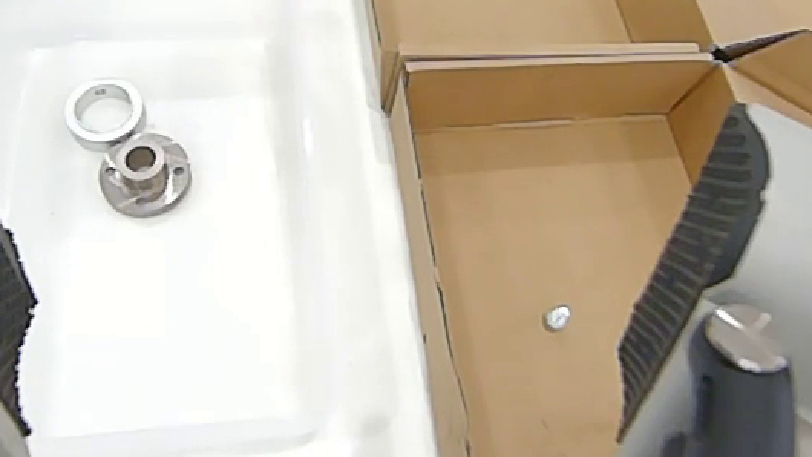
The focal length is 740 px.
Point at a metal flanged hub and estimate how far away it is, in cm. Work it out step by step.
Pixel: (147, 174)
Endpoints: (105, 193), (186, 158)
Apparent size = sqrt((186 - 105)^2 + (193 - 158)^2) = 88 px
Actual size: about 5.2 cm
Depth = focal length * actual size / apparent size = 740 * 5.2 / 88 = 43.7 cm
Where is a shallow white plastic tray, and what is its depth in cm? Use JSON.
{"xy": [175, 332], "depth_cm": 42.4}
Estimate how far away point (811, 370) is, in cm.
7.8
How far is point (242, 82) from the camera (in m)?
0.515
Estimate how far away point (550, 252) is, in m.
0.470
